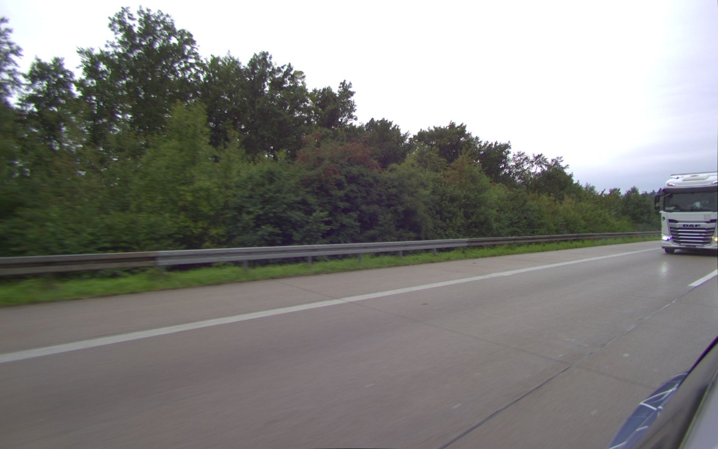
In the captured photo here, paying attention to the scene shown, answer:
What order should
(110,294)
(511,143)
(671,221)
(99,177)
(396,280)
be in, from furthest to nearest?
(511,143) > (671,221) > (99,177) > (396,280) > (110,294)

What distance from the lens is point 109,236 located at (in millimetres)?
10530

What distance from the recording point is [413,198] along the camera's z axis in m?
18.3

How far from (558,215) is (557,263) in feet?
64.8

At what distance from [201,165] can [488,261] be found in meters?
11.4

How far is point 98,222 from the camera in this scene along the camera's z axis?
34.5ft

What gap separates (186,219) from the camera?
13698 mm

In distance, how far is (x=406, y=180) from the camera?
733 inches

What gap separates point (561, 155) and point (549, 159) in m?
3.07

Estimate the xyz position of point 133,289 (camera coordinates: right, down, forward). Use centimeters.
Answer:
(-441, 133, 743)

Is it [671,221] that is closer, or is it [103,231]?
[103,231]

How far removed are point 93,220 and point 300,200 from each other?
6947 mm

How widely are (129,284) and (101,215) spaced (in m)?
3.93

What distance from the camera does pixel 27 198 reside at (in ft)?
35.9

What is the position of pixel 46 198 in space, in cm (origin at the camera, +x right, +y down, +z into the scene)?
(-886, -60, 1070)

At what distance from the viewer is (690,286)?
8.57 meters

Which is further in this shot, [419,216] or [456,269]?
[419,216]

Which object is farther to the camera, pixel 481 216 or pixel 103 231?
pixel 481 216

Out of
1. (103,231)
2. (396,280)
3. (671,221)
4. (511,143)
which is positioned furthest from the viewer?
(511,143)

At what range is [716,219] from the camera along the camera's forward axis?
16767mm

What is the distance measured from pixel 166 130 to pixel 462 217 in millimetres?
15212

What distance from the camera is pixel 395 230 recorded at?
1795 cm

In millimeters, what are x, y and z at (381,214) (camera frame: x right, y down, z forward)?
(1422, -266, 19263)
